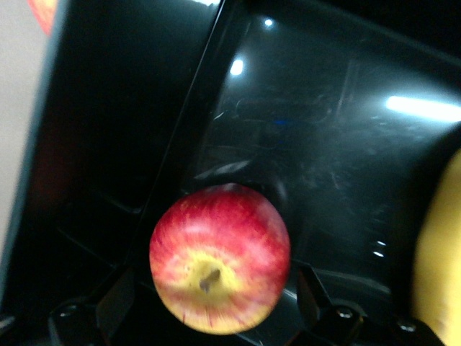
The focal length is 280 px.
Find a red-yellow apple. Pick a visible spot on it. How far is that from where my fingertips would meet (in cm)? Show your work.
Where the fingertips would meet: pixel (215, 281), depth ≈ 16.4 cm
Red-yellow apple: pixel (220, 259), depth ≈ 12.1 cm
Ahead = object depth - fingertip depth = 12.1 - 16.4 = -4.3 cm
Right of the fingertips ≈ 0.5 cm
Down from the fingertips ≈ -2.6 cm
Total distance = sqrt(ahead^2 + right^2 + down^2) = sqrt((-4.3)^2 + 0.5^2 + (-2.6)^2) = 5.0 cm
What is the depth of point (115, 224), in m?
0.167
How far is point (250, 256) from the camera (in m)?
0.120
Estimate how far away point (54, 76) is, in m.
0.079
